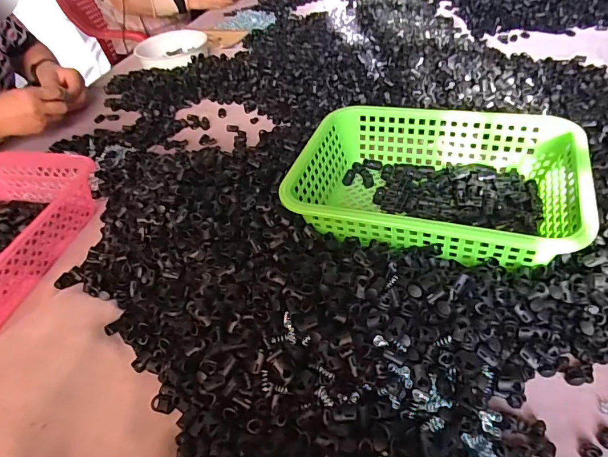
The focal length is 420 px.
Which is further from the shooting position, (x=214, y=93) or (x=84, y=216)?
(x=214, y=93)

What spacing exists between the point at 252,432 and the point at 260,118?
0.55 m

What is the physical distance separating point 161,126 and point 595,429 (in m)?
0.70

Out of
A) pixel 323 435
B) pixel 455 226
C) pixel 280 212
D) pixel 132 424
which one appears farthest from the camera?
pixel 280 212

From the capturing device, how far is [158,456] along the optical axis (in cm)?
33.1

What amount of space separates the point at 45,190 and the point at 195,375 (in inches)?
15.70

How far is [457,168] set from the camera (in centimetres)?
53.7

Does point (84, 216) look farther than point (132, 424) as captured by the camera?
Yes

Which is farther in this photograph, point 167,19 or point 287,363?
point 167,19

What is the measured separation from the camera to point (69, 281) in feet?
1.60

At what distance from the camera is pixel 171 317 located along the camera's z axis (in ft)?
1.36

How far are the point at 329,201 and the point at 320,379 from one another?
252 millimetres

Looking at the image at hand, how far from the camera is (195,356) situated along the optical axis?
1.231 feet

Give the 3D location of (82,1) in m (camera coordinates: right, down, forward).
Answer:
(-0.745, -0.762, 1.402)

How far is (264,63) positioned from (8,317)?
0.61 metres

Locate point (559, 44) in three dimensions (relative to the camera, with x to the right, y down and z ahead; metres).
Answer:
(0.542, -0.389, 0.882)

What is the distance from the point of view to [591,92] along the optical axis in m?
0.67

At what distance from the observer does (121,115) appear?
2.644 feet

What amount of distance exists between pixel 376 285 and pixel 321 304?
51 millimetres

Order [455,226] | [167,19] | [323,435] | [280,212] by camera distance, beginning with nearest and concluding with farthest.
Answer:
[323,435]
[455,226]
[280,212]
[167,19]

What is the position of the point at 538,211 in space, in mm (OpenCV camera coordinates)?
(260, -19, 461)

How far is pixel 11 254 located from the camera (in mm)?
437

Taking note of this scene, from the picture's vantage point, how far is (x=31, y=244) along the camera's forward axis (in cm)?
46.6
